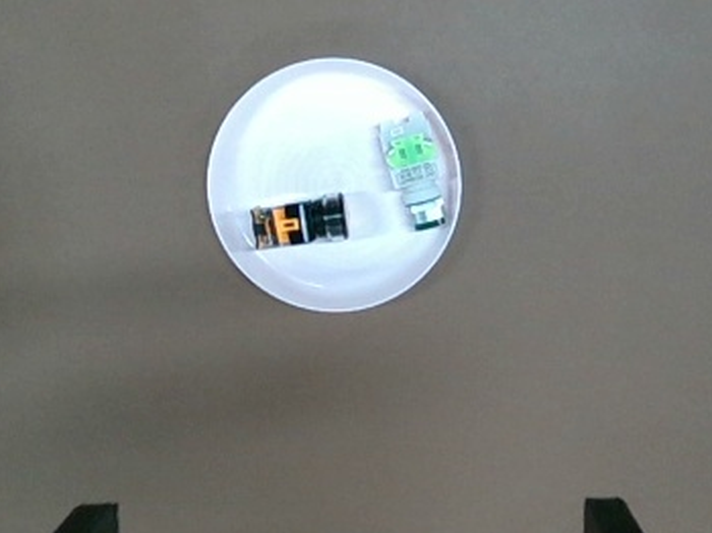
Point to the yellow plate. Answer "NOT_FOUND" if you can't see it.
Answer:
NOT_FOUND
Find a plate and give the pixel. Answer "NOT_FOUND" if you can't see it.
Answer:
[338, 125]
